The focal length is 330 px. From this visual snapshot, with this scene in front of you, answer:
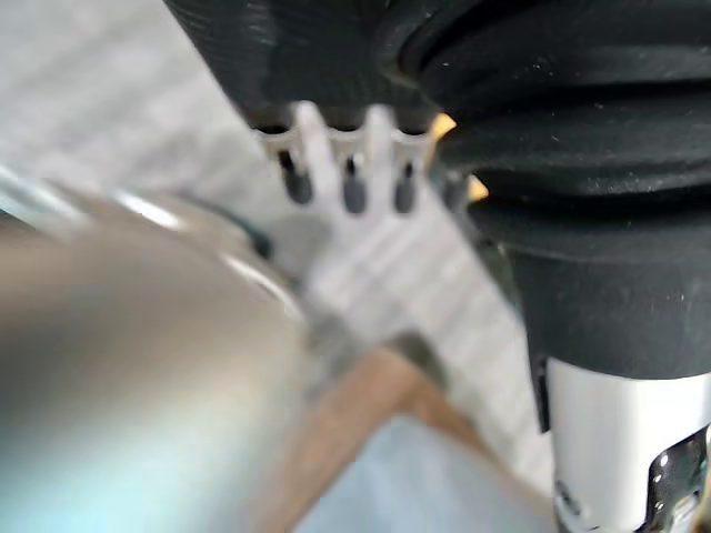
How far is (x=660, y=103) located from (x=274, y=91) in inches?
3.57

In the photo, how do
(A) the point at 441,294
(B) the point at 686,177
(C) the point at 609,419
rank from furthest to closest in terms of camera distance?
(A) the point at 441,294, (C) the point at 609,419, (B) the point at 686,177

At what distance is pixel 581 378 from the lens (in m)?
0.091

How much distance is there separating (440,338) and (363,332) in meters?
0.185

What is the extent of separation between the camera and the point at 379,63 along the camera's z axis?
3.04 inches

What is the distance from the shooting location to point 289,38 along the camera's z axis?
79mm

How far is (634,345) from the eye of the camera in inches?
3.08

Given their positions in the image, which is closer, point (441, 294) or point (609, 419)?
point (609, 419)

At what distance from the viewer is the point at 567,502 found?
11.7 cm

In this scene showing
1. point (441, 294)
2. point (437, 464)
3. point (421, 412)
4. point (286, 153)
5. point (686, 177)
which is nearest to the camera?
point (686, 177)

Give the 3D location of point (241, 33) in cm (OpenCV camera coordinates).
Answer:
(-2.9, -5.7, 7.8)

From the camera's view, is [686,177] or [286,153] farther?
[286,153]

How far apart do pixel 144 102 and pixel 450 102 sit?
0.569m

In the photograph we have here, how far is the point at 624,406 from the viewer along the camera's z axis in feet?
0.287

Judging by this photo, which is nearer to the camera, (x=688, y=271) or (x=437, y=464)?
(x=688, y=271)

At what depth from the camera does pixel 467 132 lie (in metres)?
0.072

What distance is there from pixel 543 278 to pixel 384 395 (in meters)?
0.456

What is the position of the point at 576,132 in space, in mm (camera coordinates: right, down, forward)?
(34, -24, 55)

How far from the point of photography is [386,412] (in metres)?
0.479

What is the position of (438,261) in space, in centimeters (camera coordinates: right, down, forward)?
(15.4, -3.5, 71.0)

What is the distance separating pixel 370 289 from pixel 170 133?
41.0 centimetres

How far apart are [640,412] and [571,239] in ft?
0.180

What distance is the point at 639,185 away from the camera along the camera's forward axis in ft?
0.196
